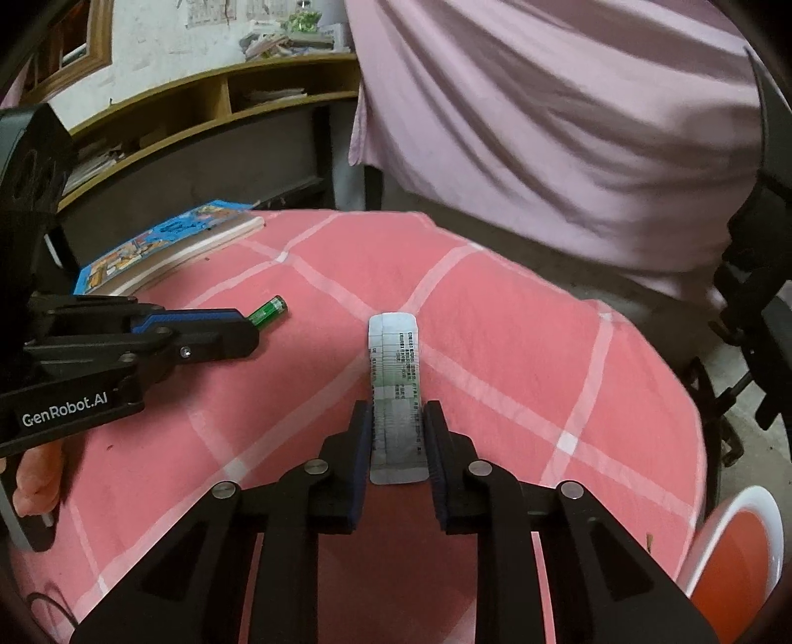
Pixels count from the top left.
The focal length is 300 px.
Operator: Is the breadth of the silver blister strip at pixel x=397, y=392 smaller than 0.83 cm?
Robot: No.
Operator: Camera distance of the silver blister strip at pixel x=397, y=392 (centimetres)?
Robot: 12.4
